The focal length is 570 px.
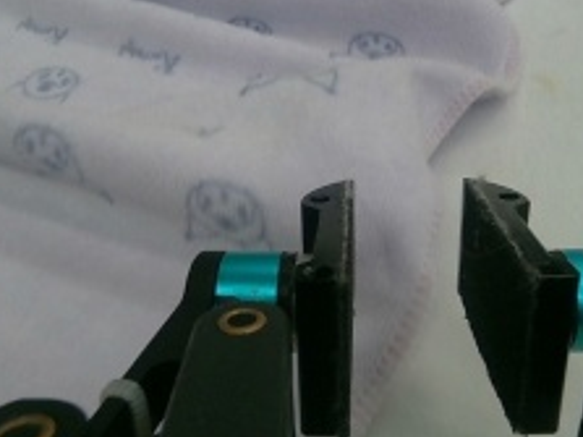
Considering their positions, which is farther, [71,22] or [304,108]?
[71,22]

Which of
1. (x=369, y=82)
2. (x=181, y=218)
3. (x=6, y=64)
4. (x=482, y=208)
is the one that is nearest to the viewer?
(x=482, y=208)

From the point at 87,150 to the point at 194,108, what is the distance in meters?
0.038

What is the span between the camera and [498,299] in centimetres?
8.3

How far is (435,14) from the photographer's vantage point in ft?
0.635

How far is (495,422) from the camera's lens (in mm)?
124

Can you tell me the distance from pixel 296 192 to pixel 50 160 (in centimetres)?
7.8

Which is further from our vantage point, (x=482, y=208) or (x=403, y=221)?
(x=403, y=221)

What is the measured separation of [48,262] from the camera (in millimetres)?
157

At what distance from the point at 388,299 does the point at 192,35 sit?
0.134m

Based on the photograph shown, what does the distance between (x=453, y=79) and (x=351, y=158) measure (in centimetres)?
6.1

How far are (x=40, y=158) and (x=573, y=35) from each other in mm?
189

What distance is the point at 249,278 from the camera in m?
0.080

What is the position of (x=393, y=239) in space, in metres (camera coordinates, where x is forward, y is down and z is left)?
(0.131, 0.005, -0.024)

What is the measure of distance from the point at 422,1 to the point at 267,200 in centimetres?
10.5

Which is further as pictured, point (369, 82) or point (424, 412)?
point (369, 82)

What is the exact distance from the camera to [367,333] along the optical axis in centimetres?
12.5

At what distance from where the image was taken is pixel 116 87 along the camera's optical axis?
20.3cm

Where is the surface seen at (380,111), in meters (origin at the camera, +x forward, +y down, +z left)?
(0.163, -0.031, -0.026)

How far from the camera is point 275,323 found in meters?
0.070

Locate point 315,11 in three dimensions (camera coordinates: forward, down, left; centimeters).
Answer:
(20.7, -7.6, -0.9)

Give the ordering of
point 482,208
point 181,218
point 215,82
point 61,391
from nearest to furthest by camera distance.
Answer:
point 482,208 < point 61,391 < point 181,218 < point 215,82

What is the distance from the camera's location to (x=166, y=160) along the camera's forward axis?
154 millimetres
